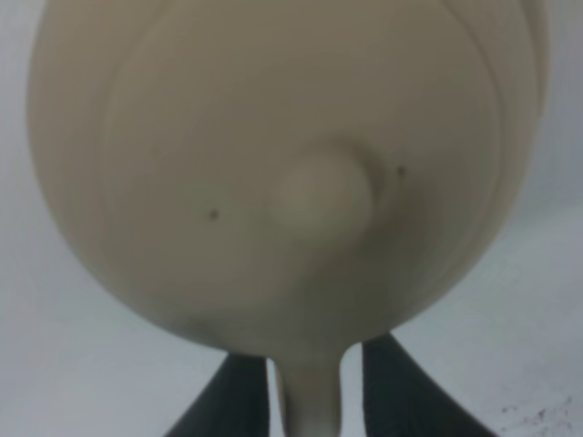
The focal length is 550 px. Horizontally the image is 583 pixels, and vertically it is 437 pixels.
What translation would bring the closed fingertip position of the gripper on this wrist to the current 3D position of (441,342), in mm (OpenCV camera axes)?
(42, 6, 48)

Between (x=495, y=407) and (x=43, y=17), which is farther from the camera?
(x=495, y=407)

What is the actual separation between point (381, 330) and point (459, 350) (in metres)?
0.07

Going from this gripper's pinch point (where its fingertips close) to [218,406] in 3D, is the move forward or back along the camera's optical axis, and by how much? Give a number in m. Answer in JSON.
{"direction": "back", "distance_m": 0.032}

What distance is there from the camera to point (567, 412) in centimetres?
18.1

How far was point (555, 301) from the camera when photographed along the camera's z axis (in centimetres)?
16.4

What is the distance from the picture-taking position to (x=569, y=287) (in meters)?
0.16

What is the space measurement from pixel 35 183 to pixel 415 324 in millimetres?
114

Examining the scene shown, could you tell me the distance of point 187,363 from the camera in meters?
0.17

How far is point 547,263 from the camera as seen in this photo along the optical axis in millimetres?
158

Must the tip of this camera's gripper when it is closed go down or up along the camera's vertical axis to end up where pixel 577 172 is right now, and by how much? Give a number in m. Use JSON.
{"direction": "up", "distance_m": 0.044}

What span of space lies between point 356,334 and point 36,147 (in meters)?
0.09

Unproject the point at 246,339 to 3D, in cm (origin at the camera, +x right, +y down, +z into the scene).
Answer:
(-0.8, 2.2, 10.4)

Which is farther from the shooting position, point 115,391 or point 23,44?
point 115,391

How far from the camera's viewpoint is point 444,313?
164mm

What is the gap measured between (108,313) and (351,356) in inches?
2.92

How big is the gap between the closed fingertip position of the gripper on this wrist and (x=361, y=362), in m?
0.06

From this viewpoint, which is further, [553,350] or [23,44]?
[553,350]

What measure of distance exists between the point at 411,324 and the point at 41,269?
10.7 centimetres

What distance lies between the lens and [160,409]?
0.17 meters

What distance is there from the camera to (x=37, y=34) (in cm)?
12.7

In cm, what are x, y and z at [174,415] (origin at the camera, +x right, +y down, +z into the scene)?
(-3.6, 6.1, 17.5)

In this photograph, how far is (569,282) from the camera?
161 millimetres

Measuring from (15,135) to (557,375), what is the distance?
0.563 ft

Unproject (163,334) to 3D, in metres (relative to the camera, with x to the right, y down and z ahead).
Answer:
(-0.037, 0.033, 0.163)
